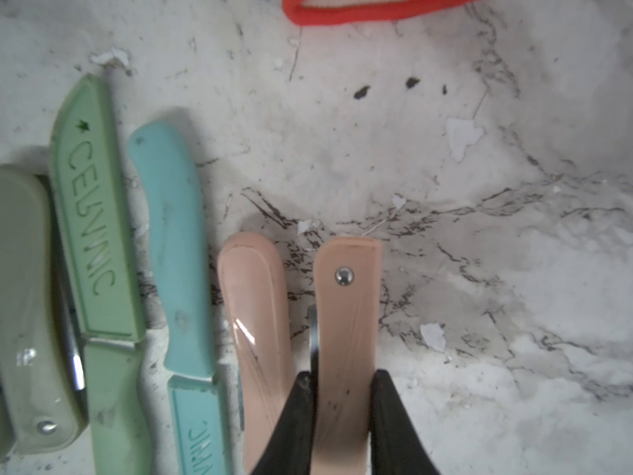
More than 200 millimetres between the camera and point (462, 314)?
No
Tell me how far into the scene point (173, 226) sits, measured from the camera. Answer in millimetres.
94 millimetres
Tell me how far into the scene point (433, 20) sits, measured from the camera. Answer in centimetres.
9.3 centimetres
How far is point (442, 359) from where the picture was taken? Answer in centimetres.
11.7 centimetres
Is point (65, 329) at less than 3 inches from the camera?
No
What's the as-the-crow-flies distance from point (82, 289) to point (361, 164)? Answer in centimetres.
10.8 centimetres
